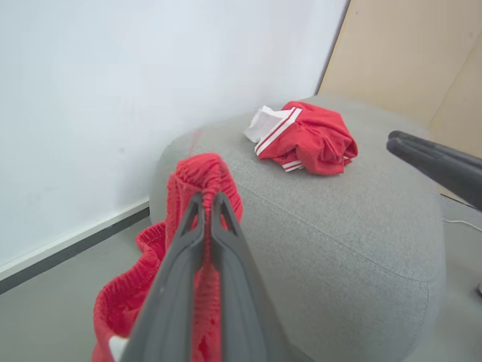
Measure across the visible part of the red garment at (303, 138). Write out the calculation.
Physical size ≈ 14.9 cm
Endpoints: (272, 129), (356, 155)
Size in pixels = √((356 - 272)² + (155 - 129)²) = 88 px
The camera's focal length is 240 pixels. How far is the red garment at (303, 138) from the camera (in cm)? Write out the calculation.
Distance from the camera = focal length × physical size / size in pixels = 240 × 14.9 / 88 = 40.6 cm
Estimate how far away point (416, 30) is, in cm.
100.3
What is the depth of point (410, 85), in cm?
109.4
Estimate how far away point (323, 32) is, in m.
1.12
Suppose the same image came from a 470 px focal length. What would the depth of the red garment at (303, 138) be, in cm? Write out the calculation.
Distance from the camera = focal length × physical size / size in pixels = 470 × 14.9 / 88 = 79.6 cm
